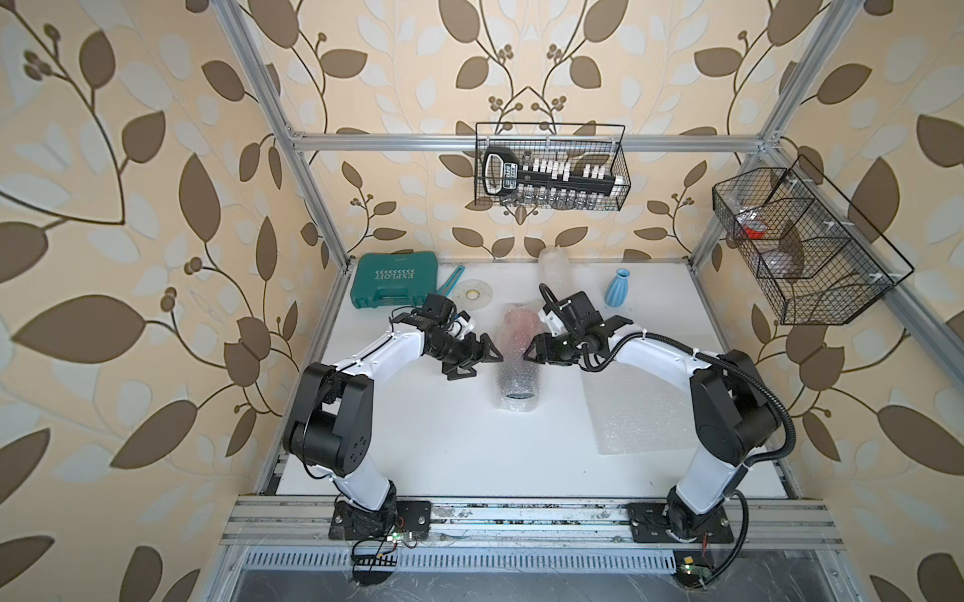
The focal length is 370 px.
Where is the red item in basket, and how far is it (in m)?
(755, 235), 0.830 m
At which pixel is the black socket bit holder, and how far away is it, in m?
(504, 172), 0.857 m
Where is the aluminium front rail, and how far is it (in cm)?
(247, 520), 77.1 cm
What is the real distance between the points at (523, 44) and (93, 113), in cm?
72.6
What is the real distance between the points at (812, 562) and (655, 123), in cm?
99.5
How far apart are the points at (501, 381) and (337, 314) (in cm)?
57.1
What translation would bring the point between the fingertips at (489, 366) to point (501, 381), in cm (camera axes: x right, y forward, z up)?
2.7, -1.9, -3.1
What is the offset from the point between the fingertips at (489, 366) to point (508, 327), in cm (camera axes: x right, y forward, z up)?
4.7, 9.0, 8.5
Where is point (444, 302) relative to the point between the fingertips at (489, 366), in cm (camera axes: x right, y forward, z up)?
-9.3, -10.0, 15.2
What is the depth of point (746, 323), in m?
1.028
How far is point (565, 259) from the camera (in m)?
1.165
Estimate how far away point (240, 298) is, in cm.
79.0
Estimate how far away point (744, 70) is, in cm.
81.8
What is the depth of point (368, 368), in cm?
51.5
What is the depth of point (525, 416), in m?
0.899
